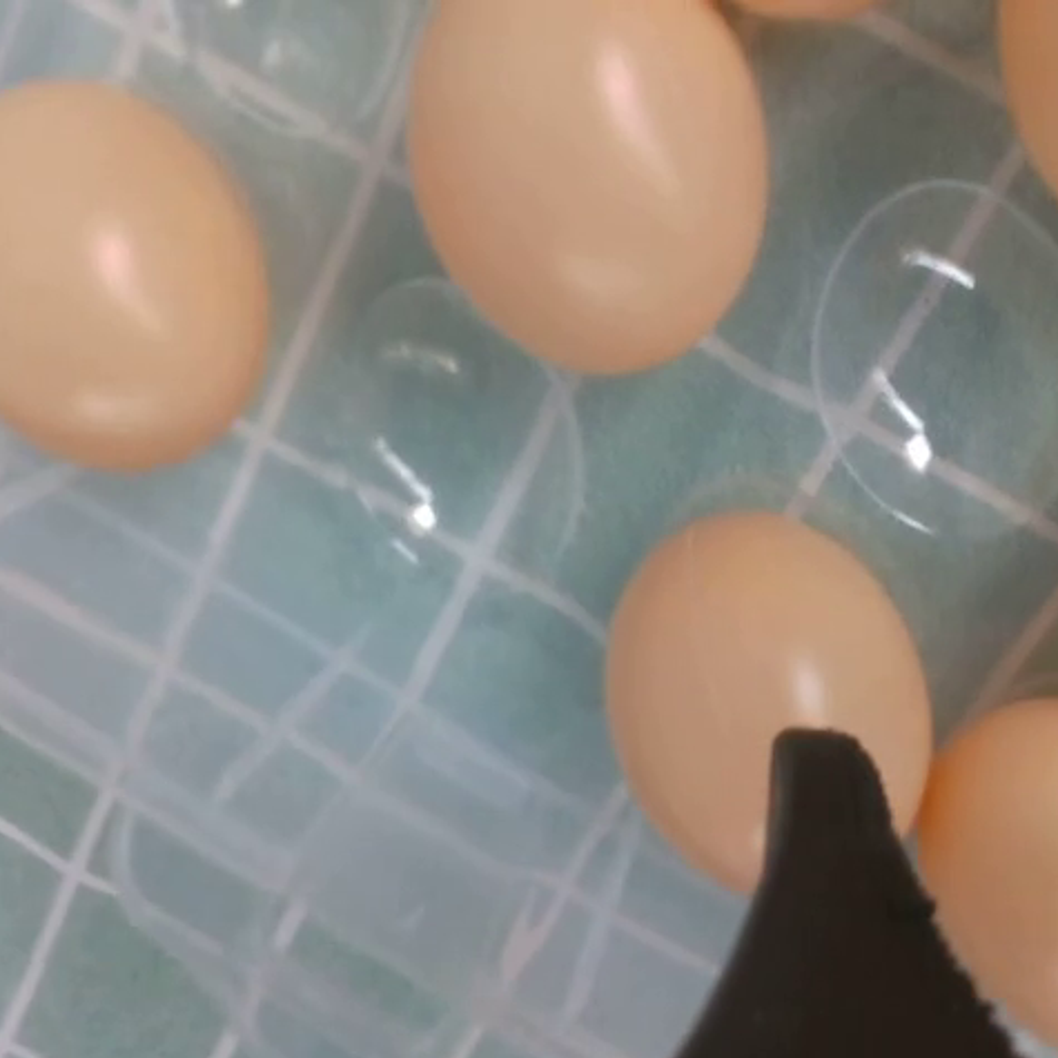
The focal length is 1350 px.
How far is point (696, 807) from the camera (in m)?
0.169
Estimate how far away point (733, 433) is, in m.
0.191
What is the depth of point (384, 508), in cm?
20.7
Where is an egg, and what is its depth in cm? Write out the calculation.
Location: (749, 660)
Endpoints: (614, 732), (908, 620)
Span in the image = √((908 - 614)² + (732 - 620)²) = 315 px
Real span ≈ 4.1 cm
Distance = focal length · real span / span in the image = 1350 · 4.1 / 315 = 17.6 cm
